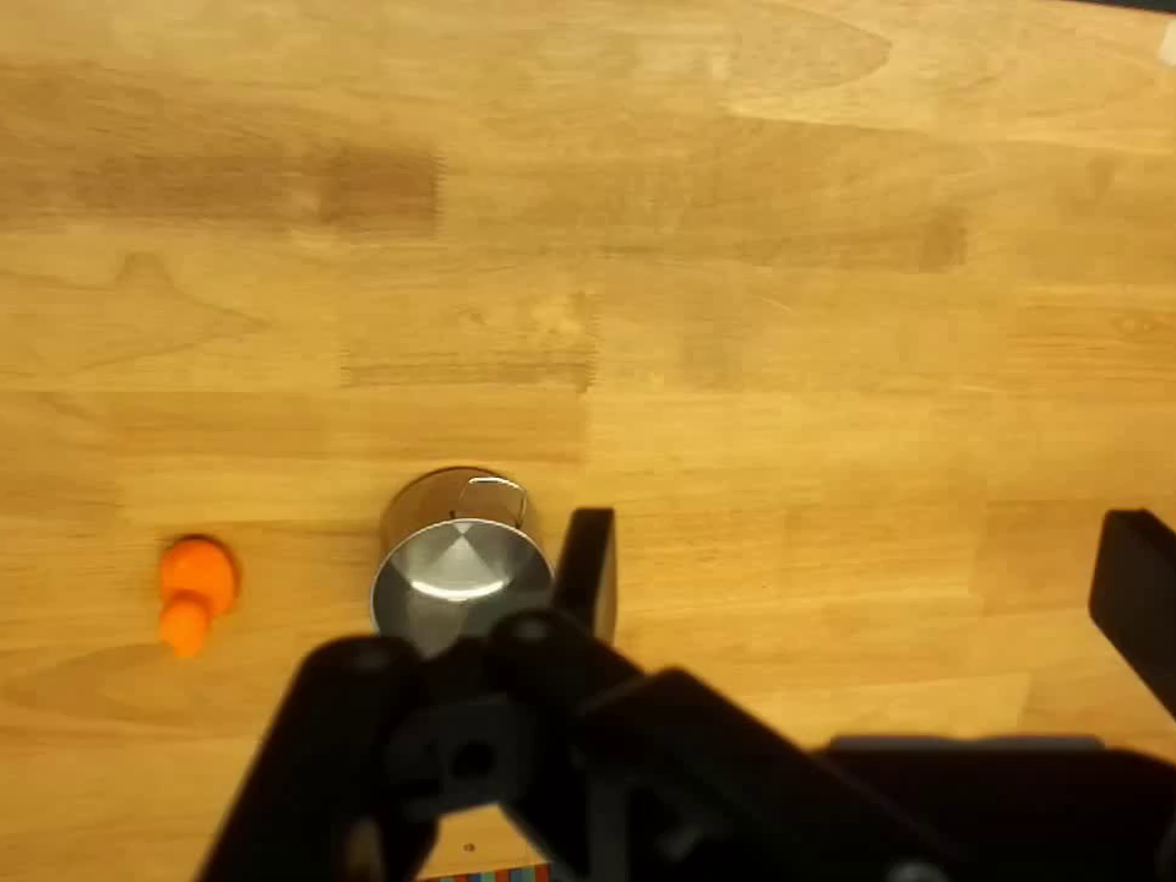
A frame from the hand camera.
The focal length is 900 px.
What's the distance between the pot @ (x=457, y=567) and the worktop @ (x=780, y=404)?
about 21.1 centimetres
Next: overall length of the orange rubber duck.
about 6.4 centimetres
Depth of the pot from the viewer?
about 51.7 centimetres
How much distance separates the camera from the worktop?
about 53.6 centimetres
